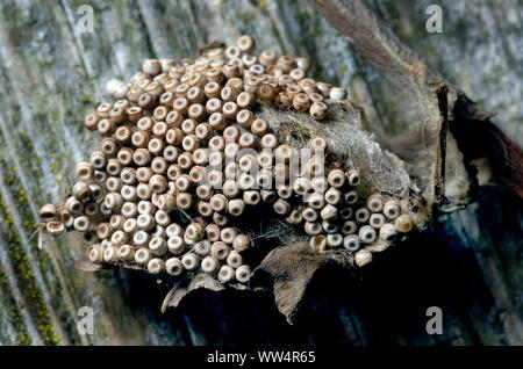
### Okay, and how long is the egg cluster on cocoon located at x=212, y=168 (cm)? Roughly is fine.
2

